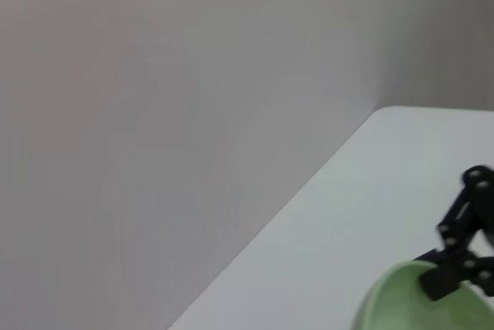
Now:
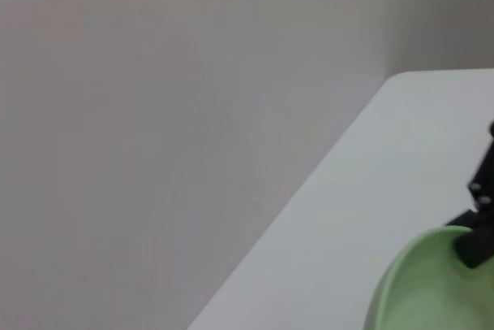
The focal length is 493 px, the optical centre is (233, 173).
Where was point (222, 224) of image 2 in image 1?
[201, 239]
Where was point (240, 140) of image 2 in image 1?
[226, 158]
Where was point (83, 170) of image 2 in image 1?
[69, 176]
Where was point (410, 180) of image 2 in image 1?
[387, 210]
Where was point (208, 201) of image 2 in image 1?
[189, 216]
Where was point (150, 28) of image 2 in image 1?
[147, 44]
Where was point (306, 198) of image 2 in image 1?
[285, 219]
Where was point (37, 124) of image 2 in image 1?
[28, 129]
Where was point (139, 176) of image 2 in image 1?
[123, 186]
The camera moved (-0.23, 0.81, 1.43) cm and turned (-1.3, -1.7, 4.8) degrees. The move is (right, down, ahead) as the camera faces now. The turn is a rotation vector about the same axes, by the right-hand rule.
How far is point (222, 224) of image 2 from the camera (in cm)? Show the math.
Same point in image 1: (201, 239)
Lens distortion: small
Corrected for the turn = (201, 239) rotated by (1.3, 1.7, -4.8) degrees = (221, 229)
Shift in y = 229 - 224 = 5 px, too small to triangulate
Estimated depth ≈ 65.3 cm
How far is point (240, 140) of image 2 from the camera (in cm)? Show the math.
Same point in image 1: (226, 158)
Lens distortion: small
Corrected for the turn = (226, 158) rotated by (1.3, 1.7, -4.8) degrees = (239, 147)
Shift in y = 147 - 140 = 7 px, too small to triangulate
Estimated depth ≈ 65.6 cm
